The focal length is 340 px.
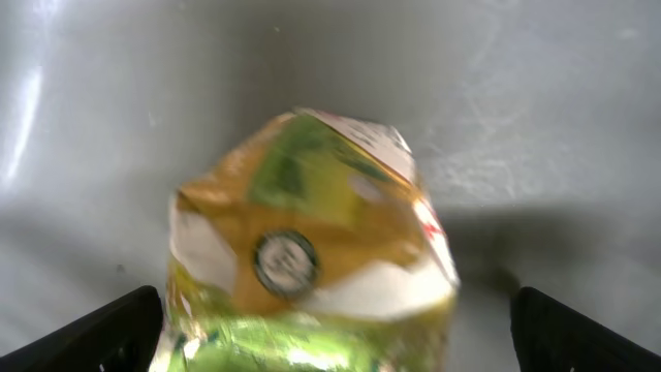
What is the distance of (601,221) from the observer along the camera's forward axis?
92 mm

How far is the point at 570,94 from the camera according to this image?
8.7 cm

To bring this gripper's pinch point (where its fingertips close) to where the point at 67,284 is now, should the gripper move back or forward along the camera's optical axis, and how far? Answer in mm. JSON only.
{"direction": "forward", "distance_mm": 32}

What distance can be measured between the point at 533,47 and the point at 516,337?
0.07 m

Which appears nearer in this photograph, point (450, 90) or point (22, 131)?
point (450, 90)

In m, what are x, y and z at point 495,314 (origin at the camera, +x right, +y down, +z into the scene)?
(0.050, 0.039, 0.101)

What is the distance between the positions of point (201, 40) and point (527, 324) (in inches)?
4.69

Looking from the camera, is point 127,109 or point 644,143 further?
point 127,109

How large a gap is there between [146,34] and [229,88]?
0.03 m

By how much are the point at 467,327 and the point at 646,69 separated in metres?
0.08

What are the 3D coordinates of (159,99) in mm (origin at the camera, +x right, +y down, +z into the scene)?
(-55, -28, 107)

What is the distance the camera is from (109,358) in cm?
7.8

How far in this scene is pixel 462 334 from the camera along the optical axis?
104 millimetres

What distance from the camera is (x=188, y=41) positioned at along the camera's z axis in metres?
0.10

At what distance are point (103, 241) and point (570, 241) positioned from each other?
153 millimetres

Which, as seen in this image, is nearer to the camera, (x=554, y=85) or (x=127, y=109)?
(x=554, y=85)

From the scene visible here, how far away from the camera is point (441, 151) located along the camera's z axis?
9.5cm

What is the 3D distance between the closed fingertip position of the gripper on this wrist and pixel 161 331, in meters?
0.05

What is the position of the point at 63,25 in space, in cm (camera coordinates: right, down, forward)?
(-8.6, -5.2, 10.7)

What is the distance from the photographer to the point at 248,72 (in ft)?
0.33

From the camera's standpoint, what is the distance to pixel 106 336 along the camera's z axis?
0.247 ft

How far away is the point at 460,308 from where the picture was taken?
0.337 feet

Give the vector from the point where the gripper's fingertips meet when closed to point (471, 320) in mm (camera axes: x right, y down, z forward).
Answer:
(44, 8, 8)

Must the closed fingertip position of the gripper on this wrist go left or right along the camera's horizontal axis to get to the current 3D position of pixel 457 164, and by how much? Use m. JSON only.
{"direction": "right", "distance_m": 0.037}

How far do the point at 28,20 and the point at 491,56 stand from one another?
0.14 m
